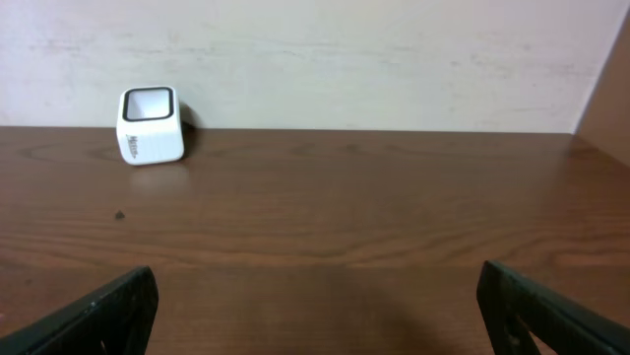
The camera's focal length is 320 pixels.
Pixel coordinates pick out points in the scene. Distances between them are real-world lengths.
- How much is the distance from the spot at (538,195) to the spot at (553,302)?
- around 46.6 centimeters
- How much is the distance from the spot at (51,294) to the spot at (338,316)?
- around 25.9 centimeters
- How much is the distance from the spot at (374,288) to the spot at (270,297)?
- around 9.9 centimeters
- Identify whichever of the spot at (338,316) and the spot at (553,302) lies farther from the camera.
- the spot at (338,316)
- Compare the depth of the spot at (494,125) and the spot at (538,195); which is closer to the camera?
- the spot at (538,195)
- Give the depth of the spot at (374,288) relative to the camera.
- around 30.5 centimeters
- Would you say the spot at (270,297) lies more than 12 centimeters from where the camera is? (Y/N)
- Y
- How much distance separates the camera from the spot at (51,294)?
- around 28.6 centimeters
